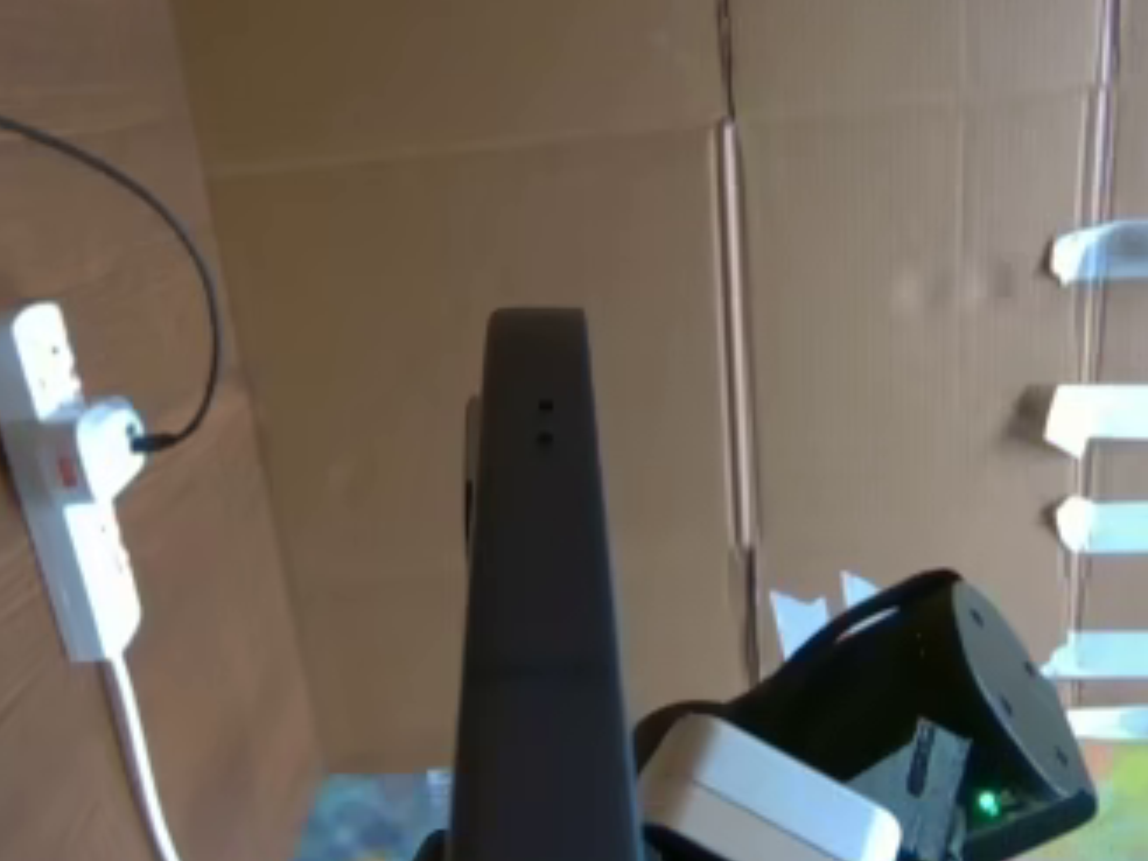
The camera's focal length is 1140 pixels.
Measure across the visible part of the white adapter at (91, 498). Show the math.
True size: about 20.4 cm
Opposite edges: (33, 307), (132, 632)
Apparent size = sqrt((132 - 33)^2 + (632 - 307)^2) = 340 px
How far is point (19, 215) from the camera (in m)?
0.660
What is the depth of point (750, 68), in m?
0.918
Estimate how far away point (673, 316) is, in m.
0.992
